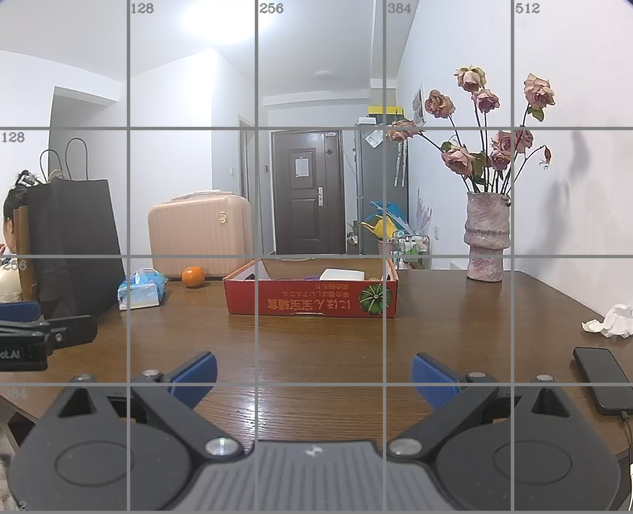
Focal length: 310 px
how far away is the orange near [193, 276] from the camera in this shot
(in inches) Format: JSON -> {"result_in": 30.6}
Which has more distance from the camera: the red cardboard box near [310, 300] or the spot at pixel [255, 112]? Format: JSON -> {"result": "spot at pixel [255, 112]"}
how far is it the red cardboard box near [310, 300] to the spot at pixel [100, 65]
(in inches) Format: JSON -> {"result_in": 145.1}
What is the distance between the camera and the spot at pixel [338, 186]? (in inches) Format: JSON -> {"result_in": 195.0}
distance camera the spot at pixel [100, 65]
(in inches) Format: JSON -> {"result_in": 91.2}
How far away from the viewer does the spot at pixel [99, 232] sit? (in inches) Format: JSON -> {"result_in": 24.8}
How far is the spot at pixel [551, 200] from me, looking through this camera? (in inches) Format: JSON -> {"result_in": 26.6}
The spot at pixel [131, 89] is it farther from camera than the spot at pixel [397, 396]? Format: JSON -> {"result": true}
